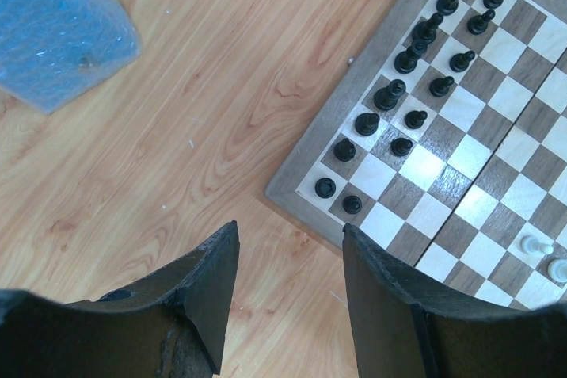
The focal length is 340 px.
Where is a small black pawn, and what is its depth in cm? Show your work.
Pixel: (461, 60)
Edges: (451, 67), (475, 54)
Span in the image = √((475 - 451)² + (67 - 54)²) = 27 px
Physical span ≈ 2.1 cm
Depth = focal length × physical span / span in the image = 340 × 2.1 / 27 = 26.4 cm
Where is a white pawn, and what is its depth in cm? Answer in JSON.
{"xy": [538, 249], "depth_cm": 28.2}
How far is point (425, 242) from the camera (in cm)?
29.4
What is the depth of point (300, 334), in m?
0.321
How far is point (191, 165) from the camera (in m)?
0.319
